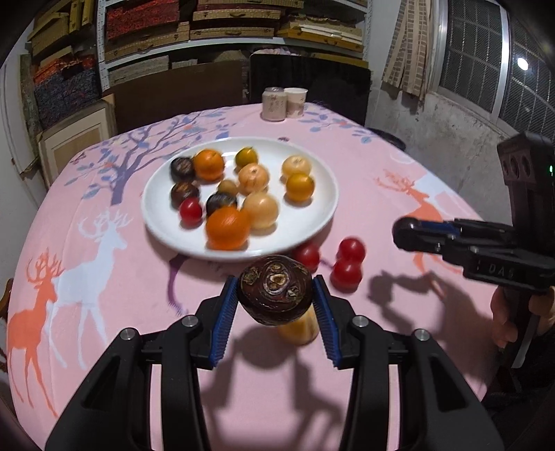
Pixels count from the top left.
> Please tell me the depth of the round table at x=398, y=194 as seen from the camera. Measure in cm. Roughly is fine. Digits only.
33
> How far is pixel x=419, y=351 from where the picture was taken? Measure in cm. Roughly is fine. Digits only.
5
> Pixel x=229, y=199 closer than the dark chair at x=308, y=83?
Yes.
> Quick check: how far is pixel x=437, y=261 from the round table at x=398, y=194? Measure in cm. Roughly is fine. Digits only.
15
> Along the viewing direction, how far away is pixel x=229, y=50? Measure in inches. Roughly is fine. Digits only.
40
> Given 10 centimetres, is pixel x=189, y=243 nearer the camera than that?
No.
